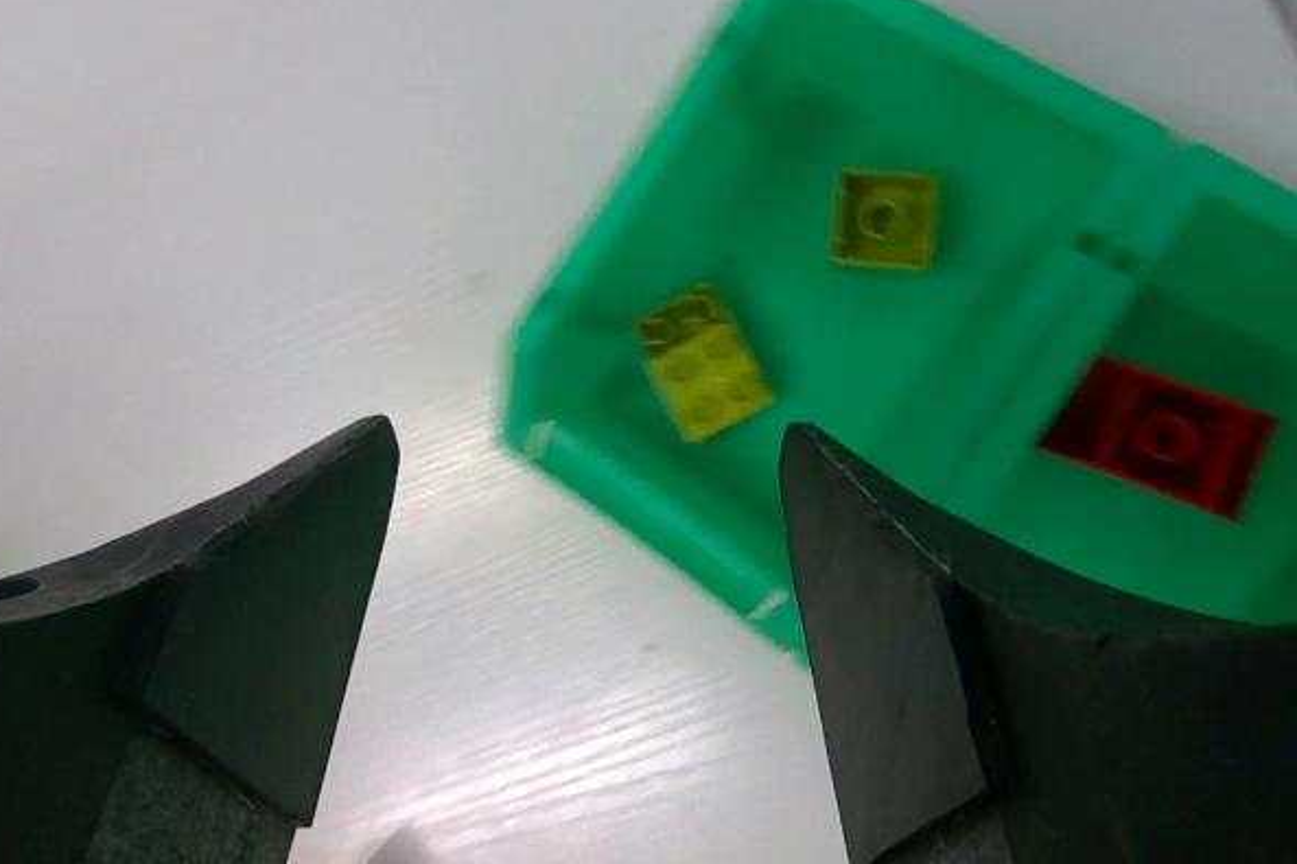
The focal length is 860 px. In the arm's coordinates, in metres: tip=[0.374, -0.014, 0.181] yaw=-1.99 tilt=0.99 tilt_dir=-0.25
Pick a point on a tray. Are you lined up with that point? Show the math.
Tray: at (641, 495)
Going straight down, the gripper lands at: (706, 431)
Gap right in the image ≈ -0.017 m
Gap up in the image ≈ -0.020 m
Image right, in the arm's axes = (cos(yaw), sin(yaw)) = (cos(-1.99), sin(-1.99)) = (-0.407, -0.913)
Image up, in the arm's axes = (-sin(yaw), cos(yaw)) = (0.913, -0.407)
Move = gap right × image right + gap up × image up = -0.017 × (-0.407, -0.913) + (-0.020) × (0.913, -0.407) = (-0.011, 0.024) m
New position = tip + move = (0.374, -0.014) + (-0.011, 0.024) = (0.363, 0.010) m
Distance to move = √((-0.011)² + 0.024²) = 0.026 m
Lined up (within 0.02 m)? 0.026 ≥ 0.02, so no
